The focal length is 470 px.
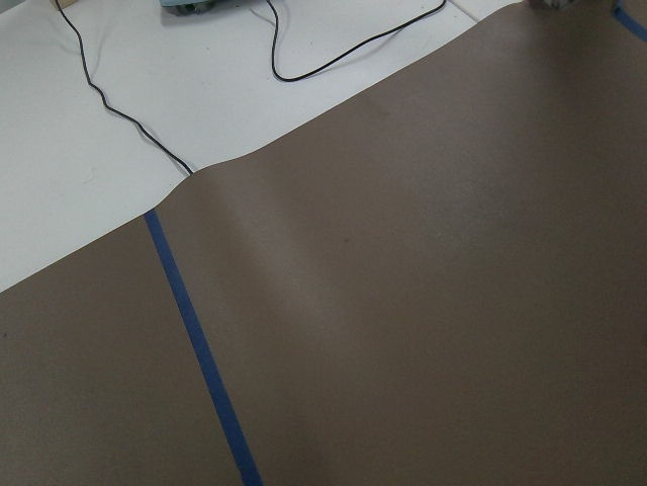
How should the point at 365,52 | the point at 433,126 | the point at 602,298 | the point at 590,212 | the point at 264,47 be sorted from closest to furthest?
the point at 602,298
the point at 590,212
the point at 433,126
the point at 365,52
the point at 264,47

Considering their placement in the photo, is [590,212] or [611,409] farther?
[590,212]

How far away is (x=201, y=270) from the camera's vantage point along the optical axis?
34.1 cm

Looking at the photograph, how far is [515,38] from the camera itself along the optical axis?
38.3cm

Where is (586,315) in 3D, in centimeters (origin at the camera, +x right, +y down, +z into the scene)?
(15.0, 4.0, 26.9)

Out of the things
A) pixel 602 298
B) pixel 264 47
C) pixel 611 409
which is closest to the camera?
pixel 611 409

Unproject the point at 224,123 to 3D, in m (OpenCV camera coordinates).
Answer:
(-0.118, -0.146, 0.561)

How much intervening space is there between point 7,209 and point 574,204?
606 millimetres

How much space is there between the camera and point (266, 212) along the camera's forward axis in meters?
0.353

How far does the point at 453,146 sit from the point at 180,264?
0.219 m

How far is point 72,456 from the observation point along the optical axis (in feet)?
0.969

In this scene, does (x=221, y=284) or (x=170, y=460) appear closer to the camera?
(x=170, y=460)

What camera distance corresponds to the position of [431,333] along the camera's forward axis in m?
0.283

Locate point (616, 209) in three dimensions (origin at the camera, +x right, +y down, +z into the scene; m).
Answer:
(0.184, -0.023, 0.295)

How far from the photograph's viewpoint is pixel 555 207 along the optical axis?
30.5 centimetres

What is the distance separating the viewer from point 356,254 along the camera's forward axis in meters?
0.320

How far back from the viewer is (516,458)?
0.243 m

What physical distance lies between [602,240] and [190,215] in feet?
0.940

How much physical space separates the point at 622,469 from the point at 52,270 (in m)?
0.399

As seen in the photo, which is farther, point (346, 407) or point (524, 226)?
point (524, 226)

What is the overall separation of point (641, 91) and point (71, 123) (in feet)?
2.077

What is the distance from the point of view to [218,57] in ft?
2.045

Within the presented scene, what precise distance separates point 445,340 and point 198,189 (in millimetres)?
222
